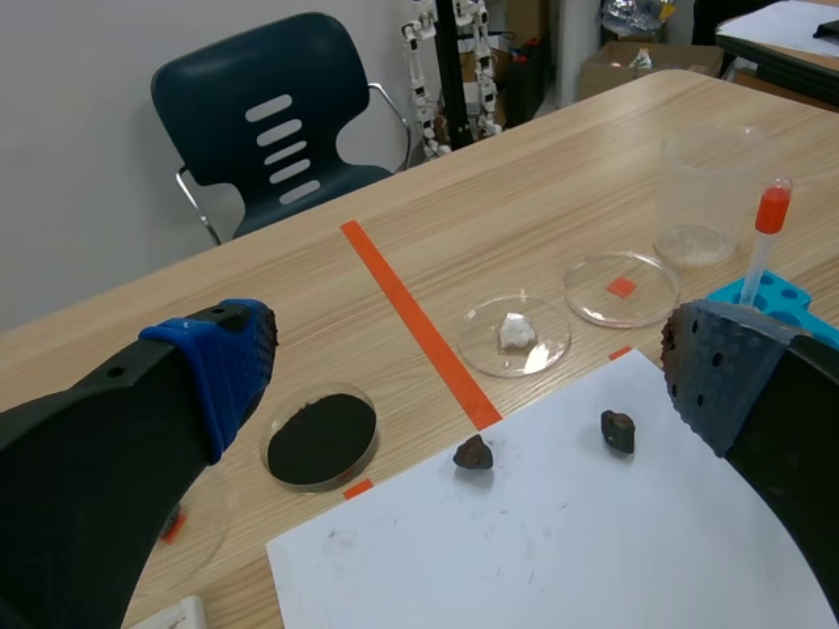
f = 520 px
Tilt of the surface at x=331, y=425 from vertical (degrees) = 90
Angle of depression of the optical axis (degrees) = 42
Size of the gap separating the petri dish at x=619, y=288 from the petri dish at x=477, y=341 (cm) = 1.3
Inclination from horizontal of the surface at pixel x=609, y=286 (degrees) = 0
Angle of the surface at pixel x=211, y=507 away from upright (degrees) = 89
